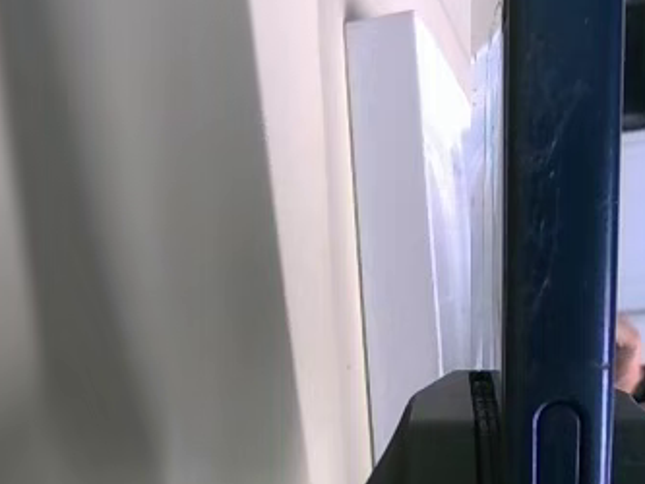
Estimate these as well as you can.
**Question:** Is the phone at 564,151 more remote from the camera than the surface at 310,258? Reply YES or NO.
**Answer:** NO

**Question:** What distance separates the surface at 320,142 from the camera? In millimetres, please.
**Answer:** 256 millimetres

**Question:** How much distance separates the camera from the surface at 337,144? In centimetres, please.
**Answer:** 27.4 centimetres

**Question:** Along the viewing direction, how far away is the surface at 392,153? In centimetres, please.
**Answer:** 26.7 centimetres

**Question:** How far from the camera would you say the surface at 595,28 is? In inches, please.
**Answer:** 2.4 inches

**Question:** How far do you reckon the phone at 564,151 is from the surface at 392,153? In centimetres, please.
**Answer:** 20.7 centimetres

